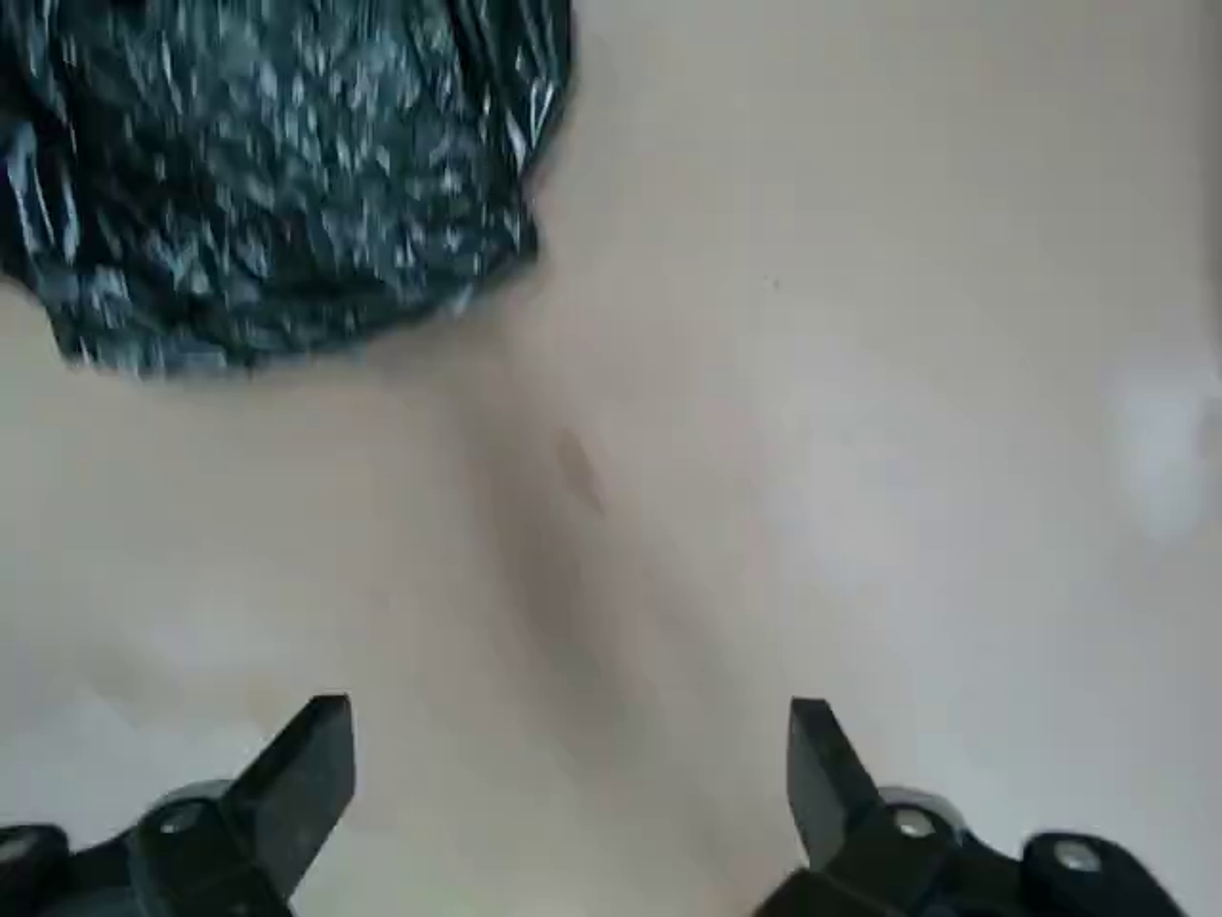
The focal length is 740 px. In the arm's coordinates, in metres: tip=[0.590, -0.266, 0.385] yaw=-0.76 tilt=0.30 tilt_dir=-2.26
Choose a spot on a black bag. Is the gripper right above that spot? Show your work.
Black bag: at (249, 182)
Going straight down, the gripper lands at: (599, 311)
Offset right in the picture: about -0.221 m
Offset up in the picture: about 0.087 m
Picture right, in the arm's axes = (cos(yaw), sin(yaw)) = (cos(-0.76), sin(-0.76)) = (0.725, -0.689)
Picture up, in the arm's axes = (-sin(yaw), cos(yaw)) = (0.689, 0.725)
Move = offset right * picture right + offset up * picture up = -0.221 * (0.725, -0.689) + 0.087 * (0.689, 0.725) = (-0.100, 0.215) m
Goal = tip + move = (0.590, -0.266) + (-0.100, 0.215) = (0.490, -0.051) m
Length of the move = sqrt((-0.100)^2 + 0.215^2) = 0.237 m
Lined up (within 0.02 m)? 0.237 >= 0.02, so no
